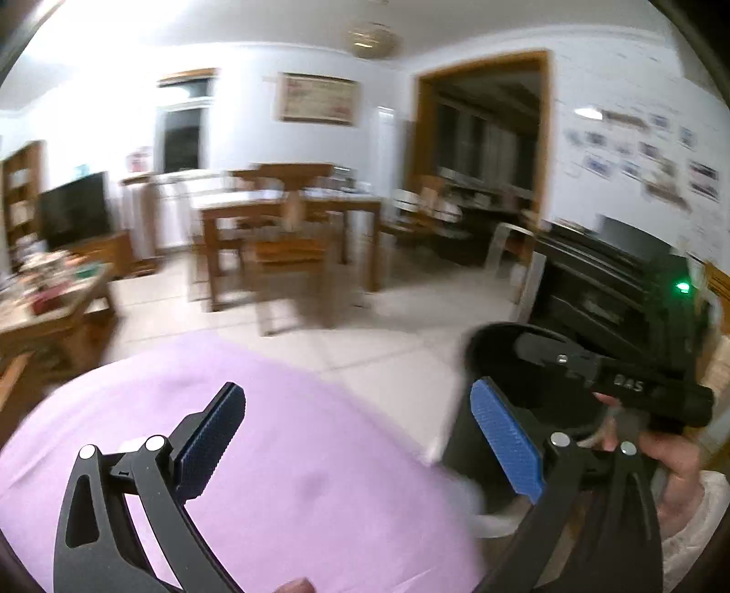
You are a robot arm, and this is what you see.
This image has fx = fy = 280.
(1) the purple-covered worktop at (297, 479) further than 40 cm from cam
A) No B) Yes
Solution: A) No
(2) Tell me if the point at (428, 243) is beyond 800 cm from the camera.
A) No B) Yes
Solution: A) No
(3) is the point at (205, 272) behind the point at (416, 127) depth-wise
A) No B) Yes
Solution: A) No
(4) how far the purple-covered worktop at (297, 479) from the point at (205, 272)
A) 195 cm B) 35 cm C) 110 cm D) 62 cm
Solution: A) 195 cm
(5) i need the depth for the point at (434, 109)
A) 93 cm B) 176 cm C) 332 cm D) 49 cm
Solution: C) 332 cm
